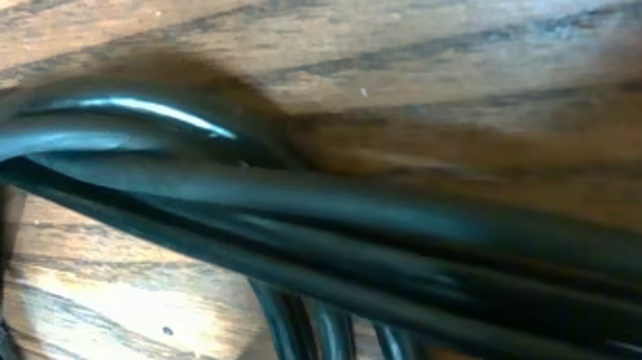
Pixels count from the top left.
Question: Can you estimate how far the point at (177, 56) is from the point at (466, 207)?
(A) 69 millimeters
(B) 39 millimeters
Answer: (B)

Question: How far is the point at (190, 238) from me, looking through this camera?
(A) 249 millimeters
(B) 139 millimeters
(C) 78 millimeters
Answer: (C)

Question: What's the 3D distance the point at (342, 221) to the point at (190, 238)?
(A) 22 millimeters
(B) 46 millimeters
Answer: (A)

Question: Who is nearer to the camera, the point at (177, 56) or the point at (604, 69)?
(A) the point at (604, 69)
(B) the point at (177, 56)
Answer: (A)

